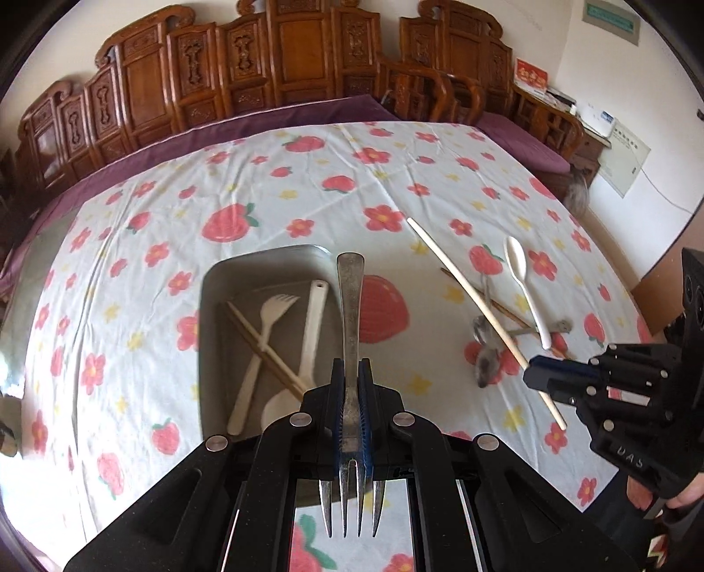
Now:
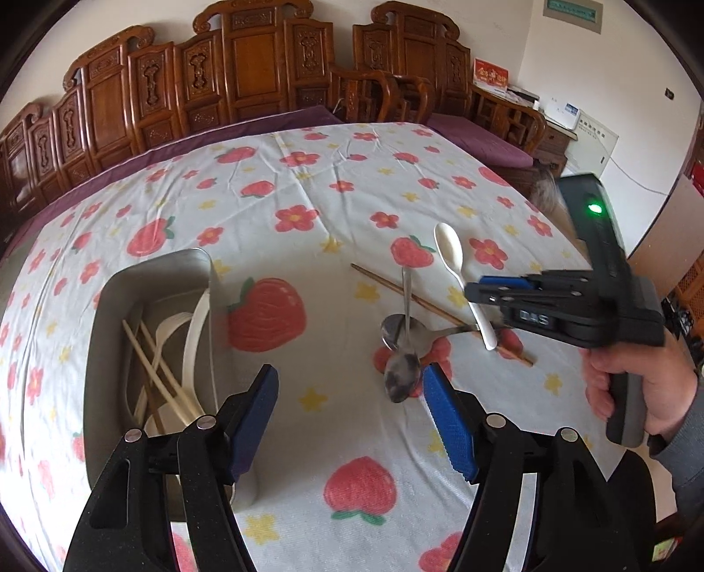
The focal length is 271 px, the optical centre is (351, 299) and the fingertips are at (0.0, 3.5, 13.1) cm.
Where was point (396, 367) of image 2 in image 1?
[485, 360]
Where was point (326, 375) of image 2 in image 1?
[429, 365]
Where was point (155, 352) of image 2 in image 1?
[259, 341]
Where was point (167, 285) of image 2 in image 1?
[271, 277]
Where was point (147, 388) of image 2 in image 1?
[254, 376]
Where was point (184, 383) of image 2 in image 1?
[302, 371]
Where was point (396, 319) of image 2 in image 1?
[480, 319]
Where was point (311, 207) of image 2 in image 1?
[396, 208]
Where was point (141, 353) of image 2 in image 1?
[252, 342]
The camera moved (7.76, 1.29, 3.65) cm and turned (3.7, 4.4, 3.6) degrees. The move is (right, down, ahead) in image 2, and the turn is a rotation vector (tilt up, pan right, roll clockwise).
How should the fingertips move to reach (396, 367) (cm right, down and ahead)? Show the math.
Match in image 1: (485, 360)
Lens distortion: too large to triangulate
Depth by eye ≈ 19.8 cm
Right of the camera ≈ 3.4 cm
Down from the camera ≈ 5.2 cm
Offset = (right, down, depth) - fingertips = (3.4, 5.2, 19.8) - (0.0, 3.5, 13.1) = (3.4, 1.7, 6.7) cm
Between the fingers? no
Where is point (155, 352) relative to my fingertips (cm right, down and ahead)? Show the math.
Match in image 1: (259, 341)
Lens distortion: too large to triangulate
Depth by eye ≈ 18.0 cm
Right of the camera ≈ -16.5 cm
Down from the camera ≈ 4.4 cm
Offset = (right, down, depth) - fingertips = (-16.5, 4.4, 18.0) - (0.0, 3.5, 13.1) = (-16.5, 0.9, 4.9) cm
Between the fingers? no
